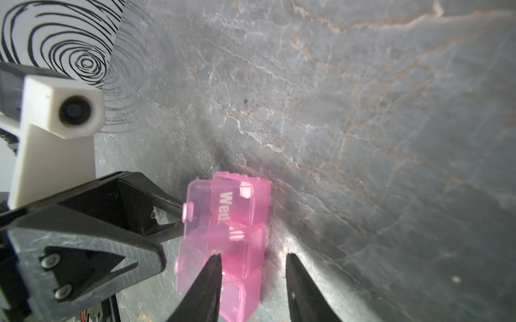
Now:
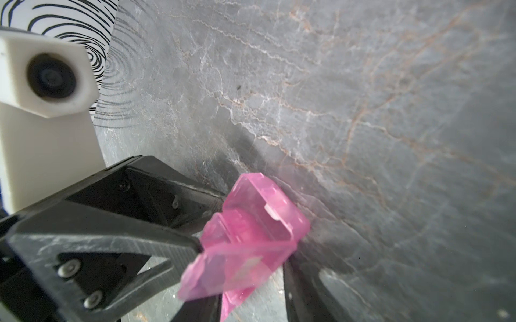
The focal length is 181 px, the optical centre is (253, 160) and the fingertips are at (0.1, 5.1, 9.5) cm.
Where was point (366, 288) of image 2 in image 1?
[356, 268]
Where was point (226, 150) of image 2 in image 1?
[234, 156]
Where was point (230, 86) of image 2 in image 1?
[237, 99]
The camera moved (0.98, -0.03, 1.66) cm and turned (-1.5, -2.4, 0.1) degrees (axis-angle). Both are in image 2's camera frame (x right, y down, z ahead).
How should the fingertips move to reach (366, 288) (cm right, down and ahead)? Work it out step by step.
Same point in image 1: (356, 268)
Lens distortion: small
With the camera's turn undone = (356, 268) rotated by (1.5, 2.4, -0.1) degrees = (365, 264)
Shift in y = 264 − 288 = -24 px
Pixels from centre = 264 − 160 = 104 px
Depth = (focal length × move down − pixels from centre × move ahead) / shift = (181 × (-0.03) − 104 × 1.66) / (-24) = (-5.43 − 172.64) / (-24) = -178.07 / (-24) = 7.4 cm
Right of the camera ≈ 4.7 cm
Down from the camera ≈ 4.9 cm
From the fingertips = (right, down, depth) − fingertips = (4.7, 4.9, 7.4) − (0.1, 5.1, 9.5) = (4.6, -0.2, -2.1) cm
Would closing now pinch that exact spot? maybe
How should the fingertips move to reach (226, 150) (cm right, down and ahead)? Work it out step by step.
Same point in image 1: (234, 156)
Lens distortion: small
With the camera's turn undone = (234, 156) rotated by (1.5, 2.4, -0.1) degrees = (242, 151)
Shift in x = 242 − 226 = 16 px
Pixels from centre = 242 − 253 = -11 px
Depth = (focal length × move right − pixels from centre × move ahead) / shift = (181 × 0.98 − (-11) × 1.66) / 16 = (177.38 − (-18.26)) / 16 = 195.64 / 16 = 12.2 cm
Right of the camera = (x − centre x) × depth / focal length = (226 − 253) × 12.2 / 181 = -1.8 cm
Down from the camera = (y − centre y) × depth / focal length = (150 − 160) × 12.2 / 181 = -0.7 cm
From the fingertips = (right, down, depth) − fingertips = (-1.8, -0.7, 12.2) − (0.1, 5.1, 9.5) = (-1.9, -5.8, 2.7) cm
Would closing now pinch that exact spot? no
